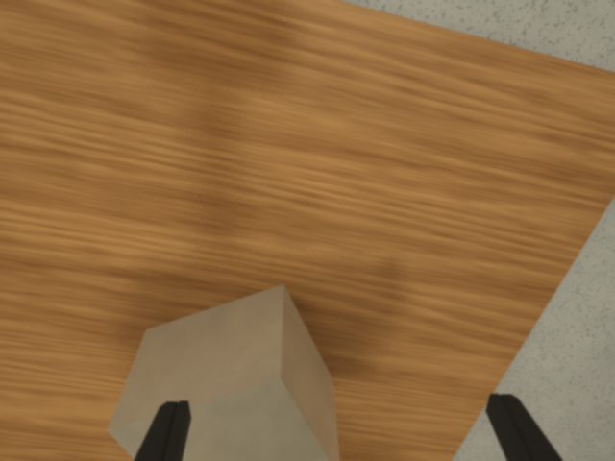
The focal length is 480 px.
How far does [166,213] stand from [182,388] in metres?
0.07

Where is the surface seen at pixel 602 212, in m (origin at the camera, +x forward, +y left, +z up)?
(0.197, -0.121, 0.007)

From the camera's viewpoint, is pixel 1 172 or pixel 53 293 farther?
pixel 53 293

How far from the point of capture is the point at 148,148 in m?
0.18

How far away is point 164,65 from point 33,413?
19.8cm

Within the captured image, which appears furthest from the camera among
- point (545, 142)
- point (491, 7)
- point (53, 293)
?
point (53, 293)

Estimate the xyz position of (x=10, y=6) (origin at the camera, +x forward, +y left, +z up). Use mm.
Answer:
(153, 95, 72)

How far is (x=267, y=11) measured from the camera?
0.16 meters

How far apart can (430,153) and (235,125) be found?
74mm

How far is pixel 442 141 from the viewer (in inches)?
7.07

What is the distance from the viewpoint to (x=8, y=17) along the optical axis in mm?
155

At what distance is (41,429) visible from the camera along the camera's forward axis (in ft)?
0.84

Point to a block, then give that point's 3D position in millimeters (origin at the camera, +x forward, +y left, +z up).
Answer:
[234, 384], at (170, 26, -55)

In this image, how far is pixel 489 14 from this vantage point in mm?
160

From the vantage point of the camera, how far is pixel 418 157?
18.3cm

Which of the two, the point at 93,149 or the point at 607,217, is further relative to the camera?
the point at 607,217

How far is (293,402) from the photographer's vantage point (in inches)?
6.72

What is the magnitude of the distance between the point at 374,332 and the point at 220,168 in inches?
4.19
